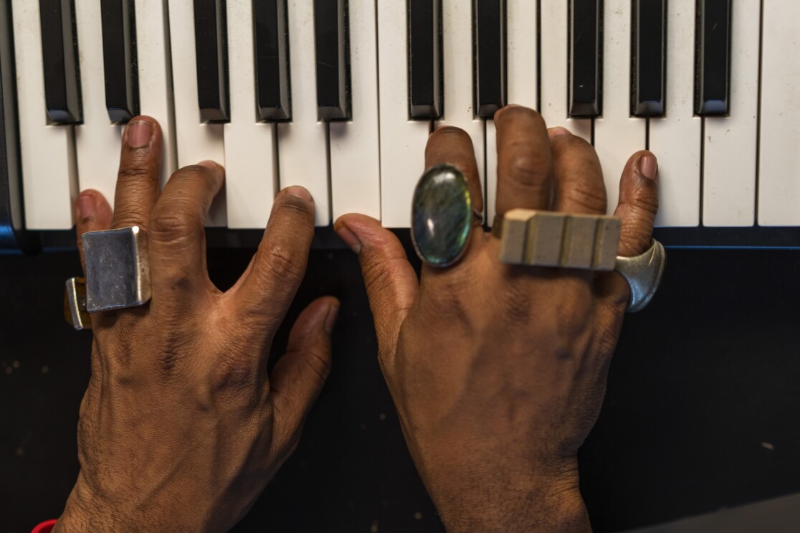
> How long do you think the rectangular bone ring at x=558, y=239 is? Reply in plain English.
Approximately 1.9 in.
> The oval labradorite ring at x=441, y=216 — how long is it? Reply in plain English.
About 1.7 in.
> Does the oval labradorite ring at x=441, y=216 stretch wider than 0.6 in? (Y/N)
Y
